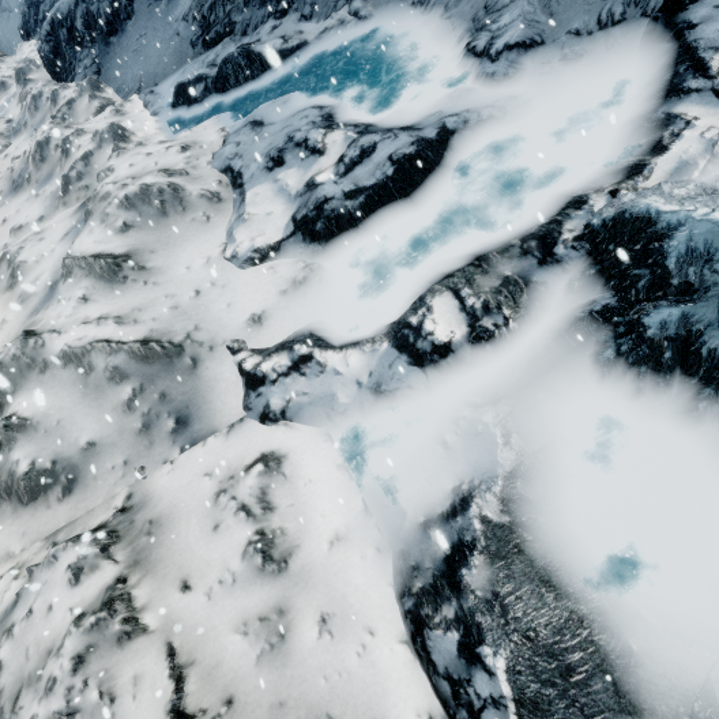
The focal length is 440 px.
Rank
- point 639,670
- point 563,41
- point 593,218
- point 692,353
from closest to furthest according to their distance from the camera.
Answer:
point 639,670 < point 692,353 < point 593,218 < point 563,41

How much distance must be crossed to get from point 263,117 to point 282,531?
818 cm

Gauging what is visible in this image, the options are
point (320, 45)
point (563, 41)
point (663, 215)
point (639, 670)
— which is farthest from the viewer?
point (320, 45)

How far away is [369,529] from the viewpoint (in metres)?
4.47

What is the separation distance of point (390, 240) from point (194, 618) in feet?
16.7

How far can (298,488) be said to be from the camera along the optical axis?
15.7ft

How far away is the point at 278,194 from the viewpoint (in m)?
7.37

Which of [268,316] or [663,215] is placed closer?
[663,215]

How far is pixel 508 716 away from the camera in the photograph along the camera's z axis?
3043 mm

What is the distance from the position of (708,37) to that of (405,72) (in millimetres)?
4469

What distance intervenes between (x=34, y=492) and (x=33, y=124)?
14.4 metres

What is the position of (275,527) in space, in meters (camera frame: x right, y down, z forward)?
(-0.88, 1.73, 4.48)

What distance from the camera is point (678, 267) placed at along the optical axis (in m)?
3.94

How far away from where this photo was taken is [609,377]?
4201mm

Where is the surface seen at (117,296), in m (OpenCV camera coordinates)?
(-4.01, -1.05, 6.94)

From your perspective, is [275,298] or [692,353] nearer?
[692,353]

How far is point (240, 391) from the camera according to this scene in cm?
578

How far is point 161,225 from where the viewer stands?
7838mm

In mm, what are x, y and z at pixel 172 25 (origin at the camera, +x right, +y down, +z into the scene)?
(-5782, -10277, 12791)

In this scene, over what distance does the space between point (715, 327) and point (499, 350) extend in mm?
1758

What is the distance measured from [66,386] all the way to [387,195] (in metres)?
5.43

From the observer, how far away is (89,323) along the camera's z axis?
6550mm
